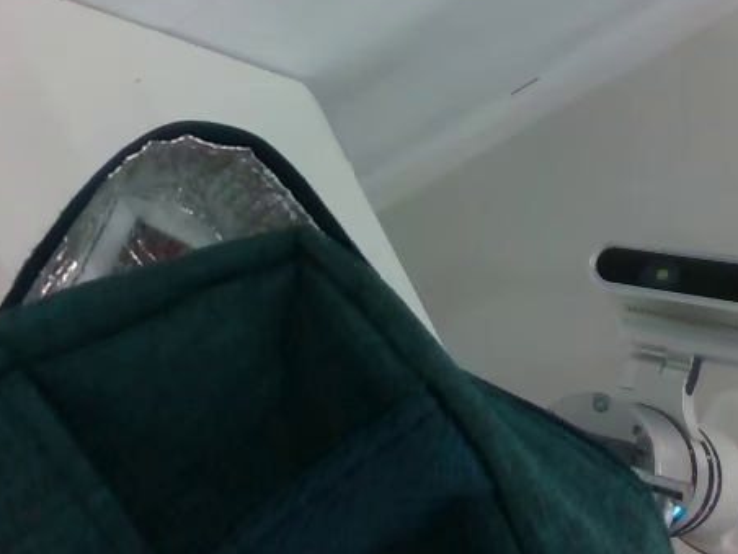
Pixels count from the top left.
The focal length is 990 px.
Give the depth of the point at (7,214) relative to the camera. Roughly 17.3 inches.
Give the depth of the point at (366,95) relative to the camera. Roughly 40.0 inches.
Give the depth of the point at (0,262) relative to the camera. Roughly 16.6 inches.
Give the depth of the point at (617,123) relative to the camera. Roughly 56.2 inches.
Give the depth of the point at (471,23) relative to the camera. Roughly 37.2 inches.
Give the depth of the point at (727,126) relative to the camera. Roughly 54.9 inches.
